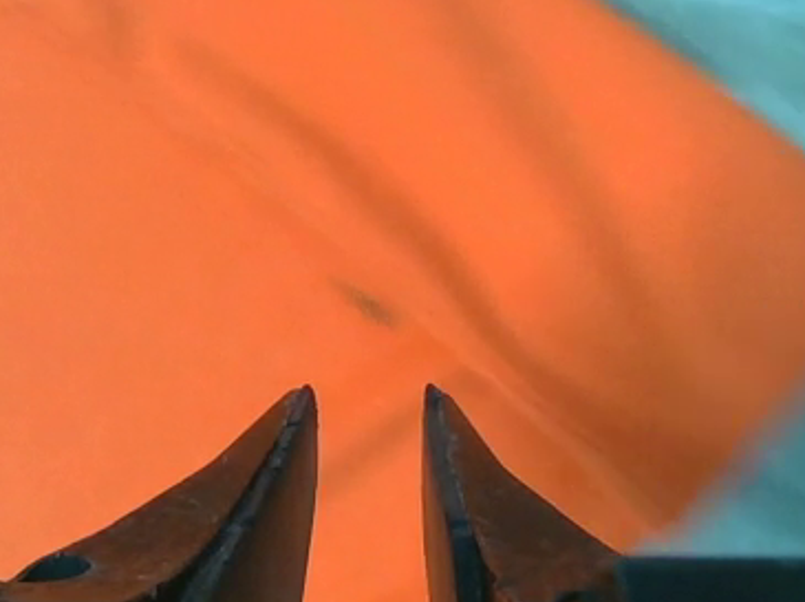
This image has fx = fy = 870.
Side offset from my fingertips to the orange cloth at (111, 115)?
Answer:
left by 2.7 in
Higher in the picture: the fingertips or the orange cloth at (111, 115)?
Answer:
the orange cloth at (111, 115)
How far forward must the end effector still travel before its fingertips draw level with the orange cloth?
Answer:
3.9 in
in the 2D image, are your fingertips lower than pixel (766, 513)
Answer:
no
